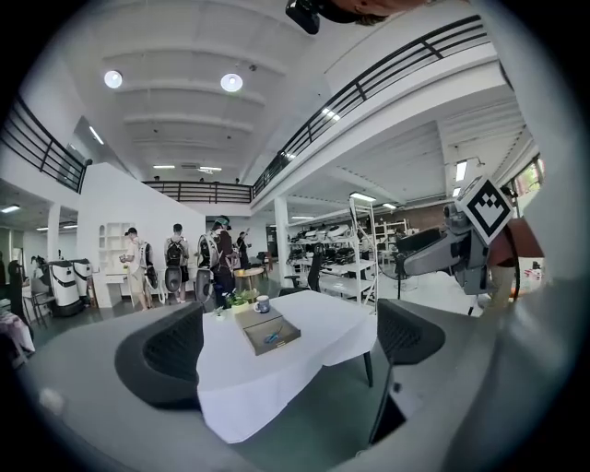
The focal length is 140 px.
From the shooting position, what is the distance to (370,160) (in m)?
2.404

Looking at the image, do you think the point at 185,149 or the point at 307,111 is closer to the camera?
the point at 307,111

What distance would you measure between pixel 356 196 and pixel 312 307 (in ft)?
11.122

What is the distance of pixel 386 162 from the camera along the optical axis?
2.440 metres

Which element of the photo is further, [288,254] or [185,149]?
[185,149]

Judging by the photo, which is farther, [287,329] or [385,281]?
[385,281]

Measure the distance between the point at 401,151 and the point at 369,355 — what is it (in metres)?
3.106

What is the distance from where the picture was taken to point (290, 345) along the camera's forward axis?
528 millimetres

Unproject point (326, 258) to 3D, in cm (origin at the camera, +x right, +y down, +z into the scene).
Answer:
(58.0, 42.9, 246.8)

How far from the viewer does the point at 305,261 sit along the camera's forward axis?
2869 mm

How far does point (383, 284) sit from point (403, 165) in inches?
126.49

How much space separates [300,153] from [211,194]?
412.7cm

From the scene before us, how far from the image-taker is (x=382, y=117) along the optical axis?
120.2cm

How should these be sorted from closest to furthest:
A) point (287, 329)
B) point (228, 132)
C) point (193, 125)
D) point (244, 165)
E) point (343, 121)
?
point (287, 329), point (343, 121), point (193, 125), point (228, 132), point (244, 165)

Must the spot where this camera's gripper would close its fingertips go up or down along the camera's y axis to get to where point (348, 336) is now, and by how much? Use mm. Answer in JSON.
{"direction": "down", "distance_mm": 469}

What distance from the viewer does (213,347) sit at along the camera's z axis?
1.589 ft

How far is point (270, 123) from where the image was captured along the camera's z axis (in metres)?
4.241

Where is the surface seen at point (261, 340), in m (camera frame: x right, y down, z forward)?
(-0.160, 0.505, 0.561)

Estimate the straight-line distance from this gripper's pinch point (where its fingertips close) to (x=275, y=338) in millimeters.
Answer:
649

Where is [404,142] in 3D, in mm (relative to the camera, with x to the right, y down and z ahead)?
(1862, -1581, 1741)

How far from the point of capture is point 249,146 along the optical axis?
230.34 inches

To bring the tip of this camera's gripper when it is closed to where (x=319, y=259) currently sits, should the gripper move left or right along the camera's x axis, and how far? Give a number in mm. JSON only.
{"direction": "right", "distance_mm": 307}

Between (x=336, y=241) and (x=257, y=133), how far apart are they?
5.756 m

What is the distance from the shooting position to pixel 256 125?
16.378ft

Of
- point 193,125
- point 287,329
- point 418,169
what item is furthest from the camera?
point 193,125

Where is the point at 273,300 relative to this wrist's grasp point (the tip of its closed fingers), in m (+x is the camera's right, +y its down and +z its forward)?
(-0.181, 0.478, 0.940)

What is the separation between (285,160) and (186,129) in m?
4.902
